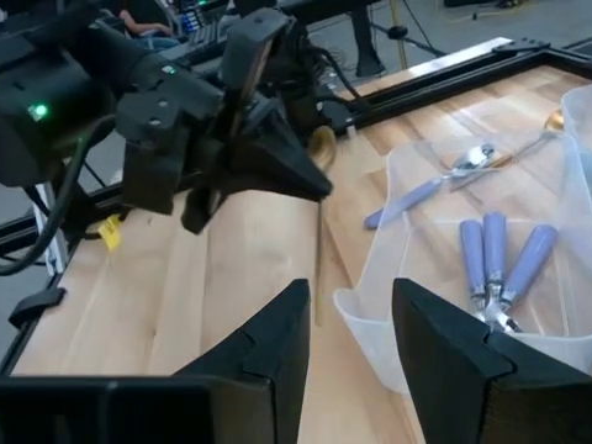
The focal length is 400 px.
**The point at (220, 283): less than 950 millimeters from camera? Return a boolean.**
True

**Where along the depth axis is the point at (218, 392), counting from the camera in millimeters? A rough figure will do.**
35

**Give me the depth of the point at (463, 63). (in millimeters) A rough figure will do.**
627

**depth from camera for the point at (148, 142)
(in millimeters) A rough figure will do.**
234

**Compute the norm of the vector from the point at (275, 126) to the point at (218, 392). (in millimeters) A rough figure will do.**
270

